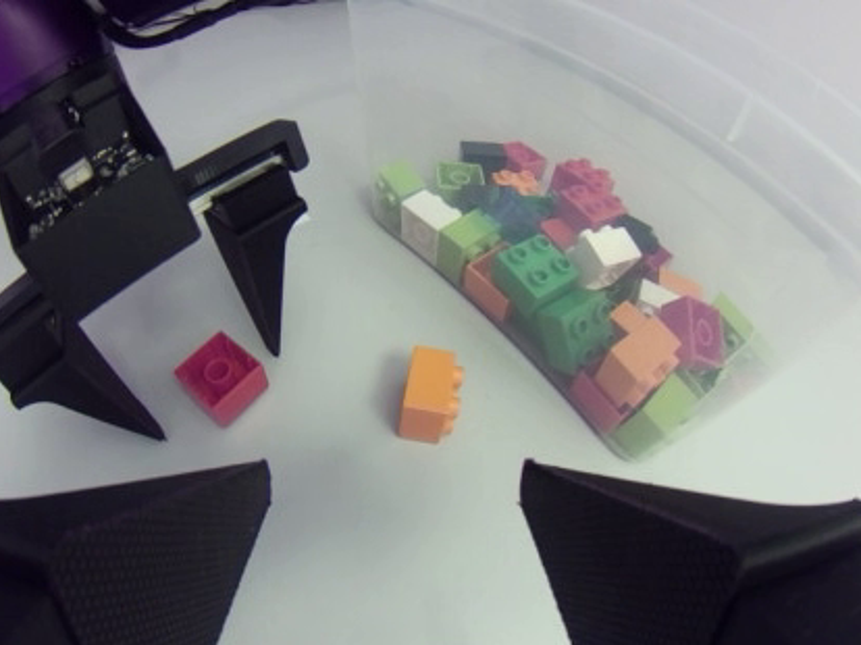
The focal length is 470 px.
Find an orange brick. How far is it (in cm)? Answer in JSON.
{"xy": [425, 392], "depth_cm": 19.7}
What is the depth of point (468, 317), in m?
0.26
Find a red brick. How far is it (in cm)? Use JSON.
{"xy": [223, 375], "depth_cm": 21.4}
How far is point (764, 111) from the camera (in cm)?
7.5
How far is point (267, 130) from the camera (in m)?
0.17
